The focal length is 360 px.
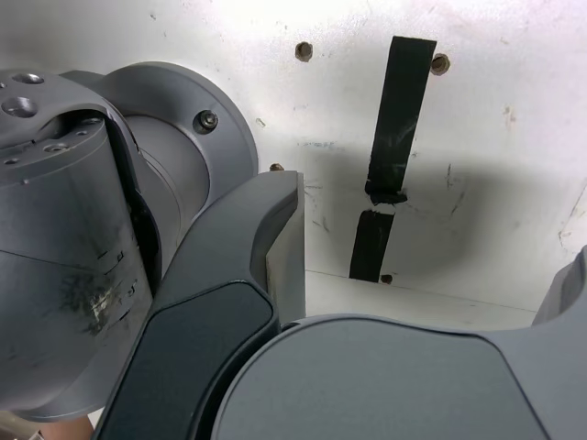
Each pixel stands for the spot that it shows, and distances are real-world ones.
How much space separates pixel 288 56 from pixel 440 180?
0.102 m

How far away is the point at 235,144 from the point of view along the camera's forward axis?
0.192 m

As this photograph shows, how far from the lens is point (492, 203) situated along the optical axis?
19.4cm

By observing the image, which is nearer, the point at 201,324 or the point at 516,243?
the point at 201,324

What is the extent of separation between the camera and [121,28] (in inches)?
7.11

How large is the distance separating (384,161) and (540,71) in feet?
0.254

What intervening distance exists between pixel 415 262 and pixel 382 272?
0.071 feet

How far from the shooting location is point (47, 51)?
0.196 m

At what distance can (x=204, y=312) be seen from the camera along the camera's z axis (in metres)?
0.070

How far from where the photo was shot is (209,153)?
0.196 meters

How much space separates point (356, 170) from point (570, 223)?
4.67 inches

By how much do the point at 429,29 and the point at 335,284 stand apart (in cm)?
16.1

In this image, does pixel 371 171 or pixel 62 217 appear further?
pixel 371 171

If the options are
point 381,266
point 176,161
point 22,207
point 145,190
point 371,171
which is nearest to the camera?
point 22,207

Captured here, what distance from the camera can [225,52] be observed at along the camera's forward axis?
0.581ft

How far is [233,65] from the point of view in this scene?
180 millimetres

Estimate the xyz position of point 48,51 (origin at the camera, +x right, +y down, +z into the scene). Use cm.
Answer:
(-13.4, -9.3, 19.6)

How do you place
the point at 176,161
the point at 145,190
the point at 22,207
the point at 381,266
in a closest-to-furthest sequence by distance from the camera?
the point at 22,207
the point at 145,190
the point at 176,161
the point at 381,266

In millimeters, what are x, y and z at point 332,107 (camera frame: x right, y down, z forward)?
(21, -57, 182)

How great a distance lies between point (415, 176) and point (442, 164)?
0.049ft

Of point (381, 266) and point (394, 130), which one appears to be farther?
point (381, 266)

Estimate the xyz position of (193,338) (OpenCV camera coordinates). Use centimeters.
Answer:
(-1.8, 2.2, 6.6)

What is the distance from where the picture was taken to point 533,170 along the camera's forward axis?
0.180m
